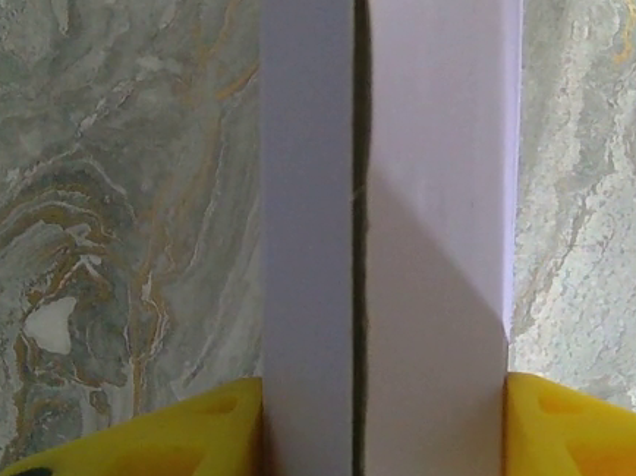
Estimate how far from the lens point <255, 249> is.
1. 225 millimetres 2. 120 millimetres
1
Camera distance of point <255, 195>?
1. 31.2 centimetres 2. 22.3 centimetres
2
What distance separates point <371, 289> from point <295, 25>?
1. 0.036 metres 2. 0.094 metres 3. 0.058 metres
1
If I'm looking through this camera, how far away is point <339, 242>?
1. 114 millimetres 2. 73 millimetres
2
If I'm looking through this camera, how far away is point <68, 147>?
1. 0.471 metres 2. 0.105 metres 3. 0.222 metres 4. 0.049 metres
3
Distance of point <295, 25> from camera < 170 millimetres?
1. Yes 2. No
1
